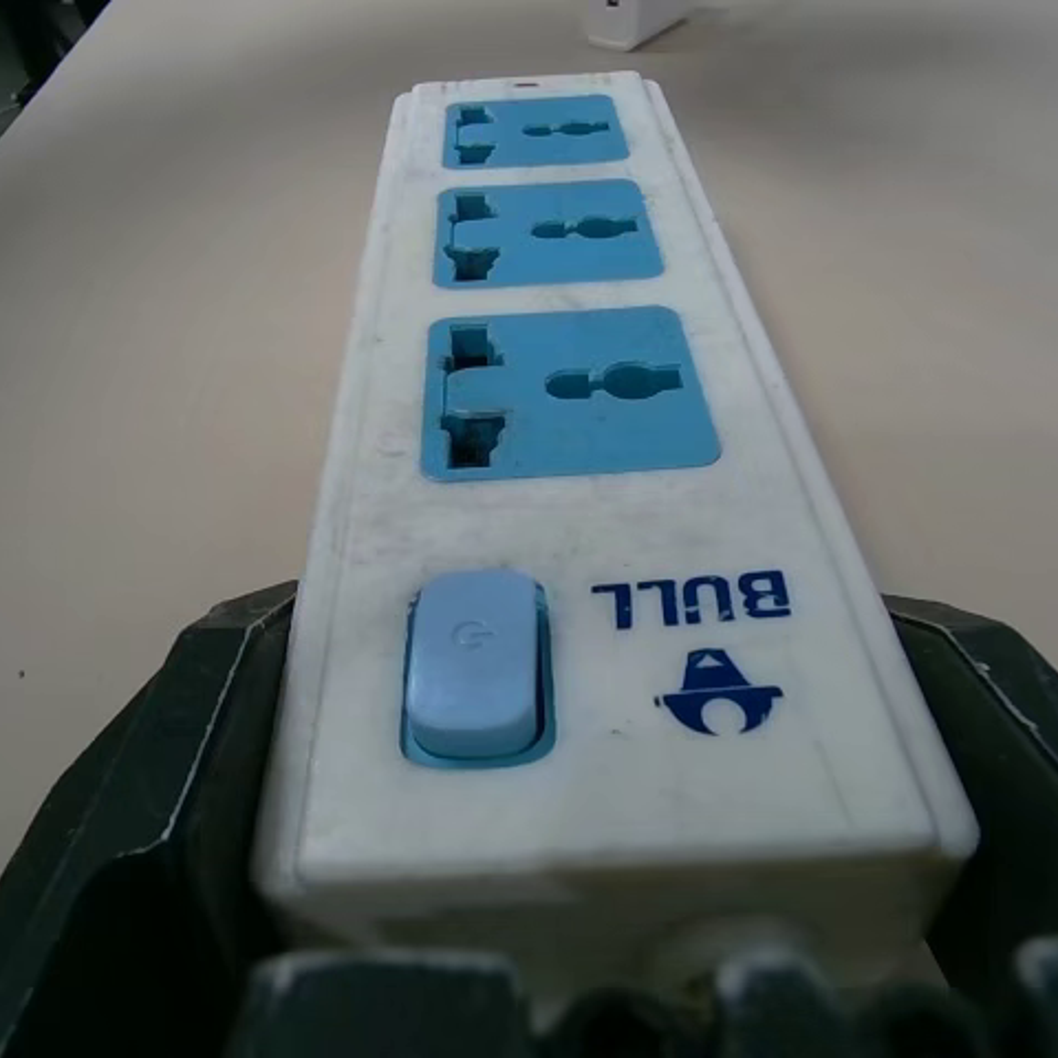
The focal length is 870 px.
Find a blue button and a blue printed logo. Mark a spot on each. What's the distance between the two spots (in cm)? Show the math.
Blue button: at (470, 673), depth ≈ 6.8 cm
Blue printed logo: at (710, 673), depth ≈ 6.9 cm
Gap across the image ≈ 1.9 cm
Depth gap = 6.9 − 6.8 = 0.1 cm
Distance = √(gap across the image² + depth gap²) = √(1.9² + 0.1²) = 1.9 cm
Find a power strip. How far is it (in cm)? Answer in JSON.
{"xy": [609, 732], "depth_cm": 6.7}
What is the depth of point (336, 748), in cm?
6.7
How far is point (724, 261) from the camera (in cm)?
12.0
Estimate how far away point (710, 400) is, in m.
0.10
